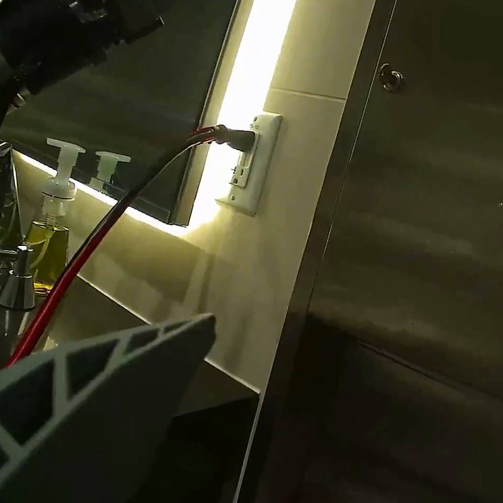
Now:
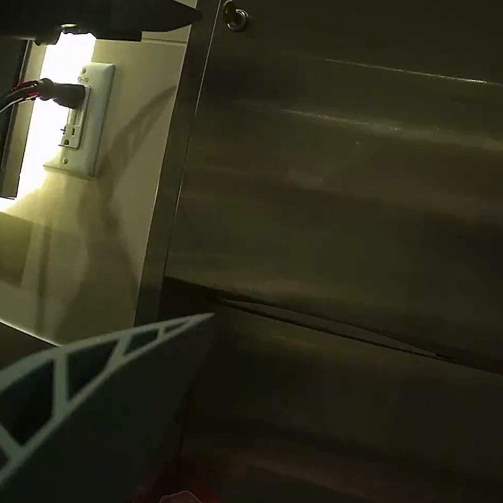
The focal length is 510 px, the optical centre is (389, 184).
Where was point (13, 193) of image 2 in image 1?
[186, 222]
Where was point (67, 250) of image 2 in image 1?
[227, 277]
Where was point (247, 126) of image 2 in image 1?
[396, 177]
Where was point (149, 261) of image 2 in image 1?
[296, 296]
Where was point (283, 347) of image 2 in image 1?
[410, 395]
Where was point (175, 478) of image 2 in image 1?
[294, 501]
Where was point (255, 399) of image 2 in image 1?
[378, 441]
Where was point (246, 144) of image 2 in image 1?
[395, 195]
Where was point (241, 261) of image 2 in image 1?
[379, 306]
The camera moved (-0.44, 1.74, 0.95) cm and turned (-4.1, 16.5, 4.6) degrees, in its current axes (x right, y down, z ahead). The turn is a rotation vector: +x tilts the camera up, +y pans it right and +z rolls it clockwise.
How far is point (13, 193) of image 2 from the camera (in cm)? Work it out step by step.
Match in image 1: (186, 222)
Lens distortion: too large to triangulate
Depth ~ 48.3 cm
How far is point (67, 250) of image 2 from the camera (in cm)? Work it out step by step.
Match in image 1: (227, 277)
Lens distortion: too large to triangulate
Depth ~ 50.6 cm
